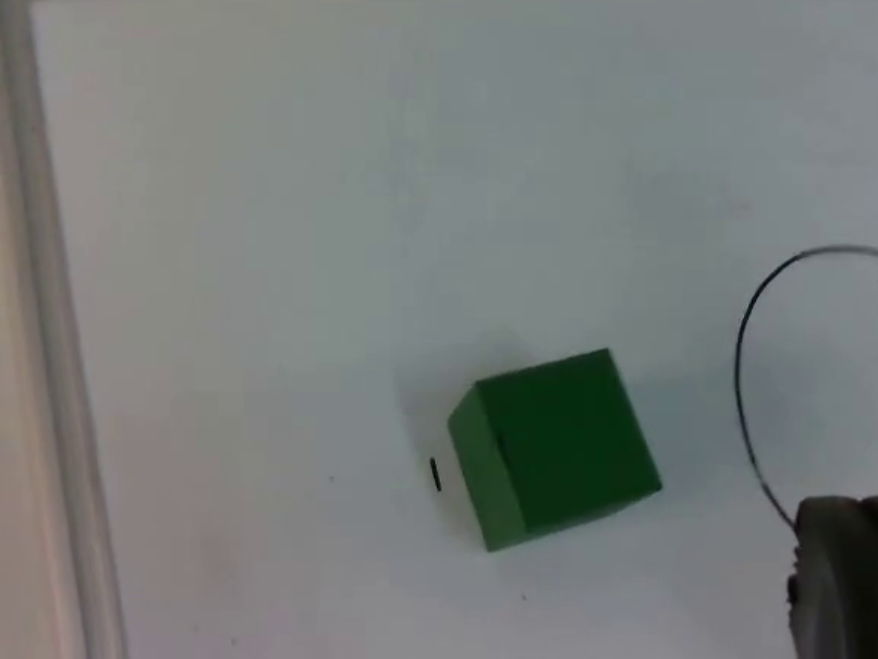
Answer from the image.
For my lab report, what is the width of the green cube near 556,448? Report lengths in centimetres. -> Probably around 6.4cm.
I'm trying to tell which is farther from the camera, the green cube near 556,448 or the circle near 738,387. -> The circle sits farther back.
